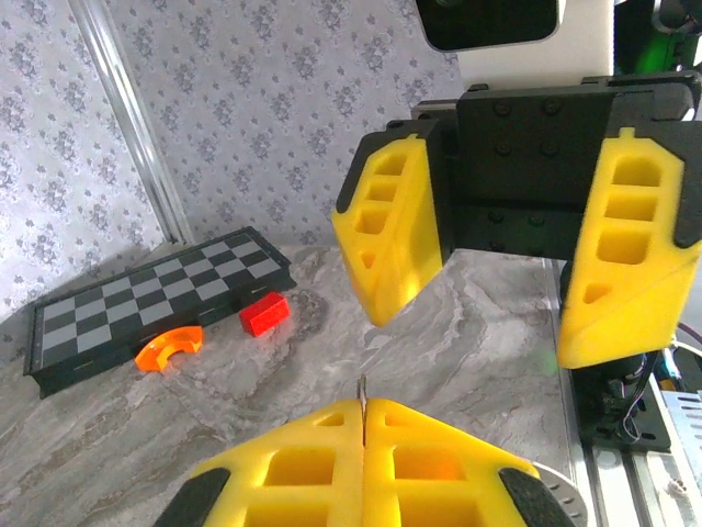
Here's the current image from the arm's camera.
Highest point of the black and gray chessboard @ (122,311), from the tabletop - 4.0cm
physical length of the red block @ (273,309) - 6.8cm
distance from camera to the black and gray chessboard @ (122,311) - 59.5cm
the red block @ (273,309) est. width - 3.7cm
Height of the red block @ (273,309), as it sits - 2.9cm
